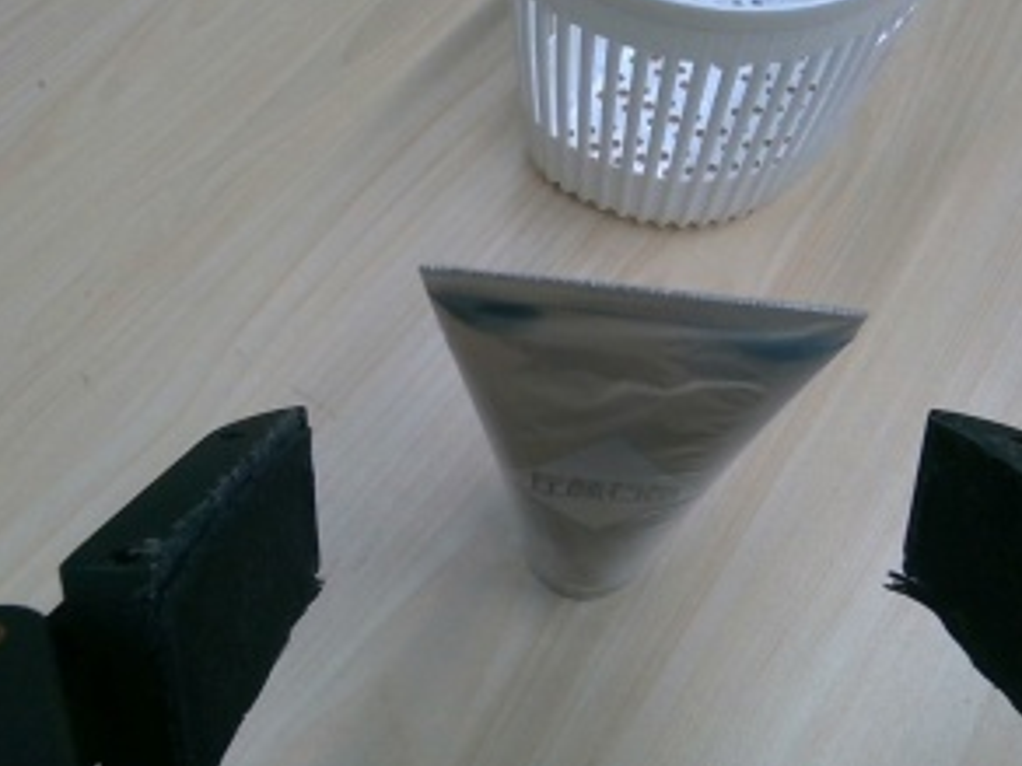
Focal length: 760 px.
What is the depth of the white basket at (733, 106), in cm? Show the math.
True span ~ 10.7 cm
Edges: (523, 101), (855, 101)
Span in pixels = 855 - 523 = 332 px
Depth = focal length * true span / span in pixels = 760 * 10.7 / 332 = 24.5 cm
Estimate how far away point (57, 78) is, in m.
0.31
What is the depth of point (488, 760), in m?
0.21
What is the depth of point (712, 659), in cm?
22.3
